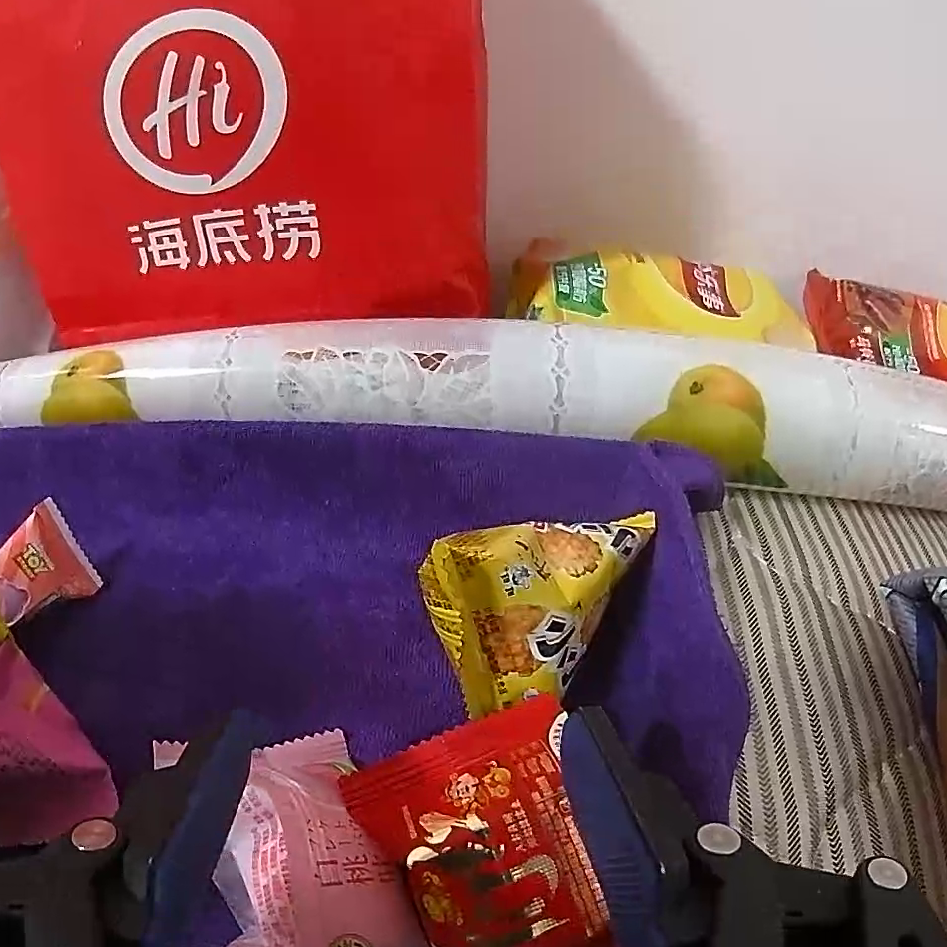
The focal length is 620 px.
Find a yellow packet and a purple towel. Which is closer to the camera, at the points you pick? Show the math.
Yellow packet: at (523, 620), depth ≈ 14.0 cm
Purple towel: at (295, 530), depth ≈ 22.1 cm
Depths: 14.0 < 22.1
Closer: yellow packet
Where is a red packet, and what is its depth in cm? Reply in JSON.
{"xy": [492, 865], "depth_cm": 11.7}
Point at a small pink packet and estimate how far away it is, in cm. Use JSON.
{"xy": [45, 557], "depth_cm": 19.4}
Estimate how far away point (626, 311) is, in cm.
25.6
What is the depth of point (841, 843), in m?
0.13
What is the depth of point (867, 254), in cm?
27.7
